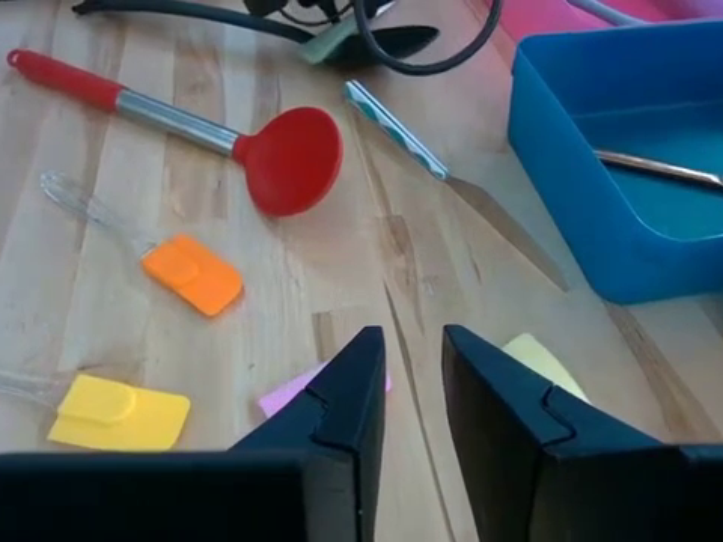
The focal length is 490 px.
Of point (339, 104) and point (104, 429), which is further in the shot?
point (339, 104)

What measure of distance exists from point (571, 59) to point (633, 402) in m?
0.236

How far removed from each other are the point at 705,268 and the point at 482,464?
9.08 inches

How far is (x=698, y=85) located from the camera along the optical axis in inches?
14.81

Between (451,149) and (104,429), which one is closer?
(104,429)

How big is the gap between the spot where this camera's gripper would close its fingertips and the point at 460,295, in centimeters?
17.4

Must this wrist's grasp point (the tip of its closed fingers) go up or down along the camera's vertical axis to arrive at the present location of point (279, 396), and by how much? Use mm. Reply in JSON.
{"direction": "down", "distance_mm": 43}

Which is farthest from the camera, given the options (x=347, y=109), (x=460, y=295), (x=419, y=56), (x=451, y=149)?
(x=419, y=56)

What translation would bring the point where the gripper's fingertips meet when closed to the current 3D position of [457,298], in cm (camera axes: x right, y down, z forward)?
(4.0, -0.2, 16.8)

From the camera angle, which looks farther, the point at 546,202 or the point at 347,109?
the point at 347,109

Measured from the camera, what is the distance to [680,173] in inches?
13.05

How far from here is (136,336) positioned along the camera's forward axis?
0.263m

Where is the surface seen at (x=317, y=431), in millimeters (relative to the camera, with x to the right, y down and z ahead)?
(-6, 20, 63)

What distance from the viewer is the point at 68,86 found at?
384 millimetres

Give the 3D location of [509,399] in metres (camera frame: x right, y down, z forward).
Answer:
(0.022, 0.019, 0.071)

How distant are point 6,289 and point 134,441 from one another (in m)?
0.130

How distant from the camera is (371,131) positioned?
1.203 feet

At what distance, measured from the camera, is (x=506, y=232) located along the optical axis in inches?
12.06

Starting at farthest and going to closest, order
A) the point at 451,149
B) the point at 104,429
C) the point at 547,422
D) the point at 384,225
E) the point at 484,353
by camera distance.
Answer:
1. the point at 451,149
2. the point at 384,225
3. the point at 104,429
4. the point at 484,353
5. the point at 547,422

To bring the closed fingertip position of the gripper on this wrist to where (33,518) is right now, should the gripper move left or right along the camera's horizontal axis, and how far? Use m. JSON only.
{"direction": "left", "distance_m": 0.038}

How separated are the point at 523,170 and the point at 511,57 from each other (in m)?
0.150

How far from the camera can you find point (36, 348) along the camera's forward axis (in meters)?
0.258

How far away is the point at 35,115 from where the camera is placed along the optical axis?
37.8 centimetres

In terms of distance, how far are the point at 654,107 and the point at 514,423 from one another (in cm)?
41.1

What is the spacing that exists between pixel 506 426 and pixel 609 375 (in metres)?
0.209

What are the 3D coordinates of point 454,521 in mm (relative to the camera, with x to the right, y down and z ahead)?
(40, 107, 208)

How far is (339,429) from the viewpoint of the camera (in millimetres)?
63
